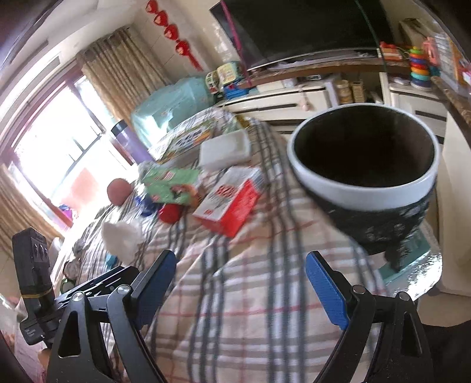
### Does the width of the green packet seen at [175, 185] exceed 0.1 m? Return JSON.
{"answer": false}

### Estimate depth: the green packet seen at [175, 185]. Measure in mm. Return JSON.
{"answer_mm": 235}

